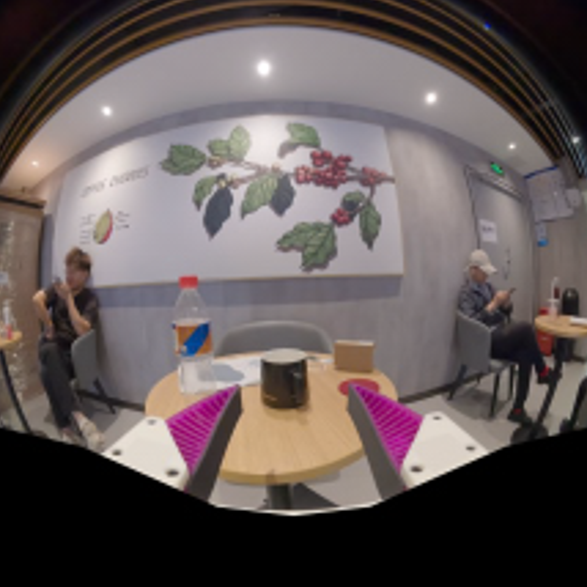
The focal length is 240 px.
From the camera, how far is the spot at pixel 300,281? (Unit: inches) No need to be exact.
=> About 61 in.
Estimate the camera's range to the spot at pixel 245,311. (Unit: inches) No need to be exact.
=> Close to 60 in.
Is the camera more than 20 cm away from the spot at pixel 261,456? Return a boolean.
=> True
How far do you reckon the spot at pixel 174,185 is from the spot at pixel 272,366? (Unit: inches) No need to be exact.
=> My estimate is 60 in.
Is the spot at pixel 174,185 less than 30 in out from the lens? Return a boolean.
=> False
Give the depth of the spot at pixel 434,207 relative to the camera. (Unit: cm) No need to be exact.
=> Roughly 162 cm from the viewpoint.
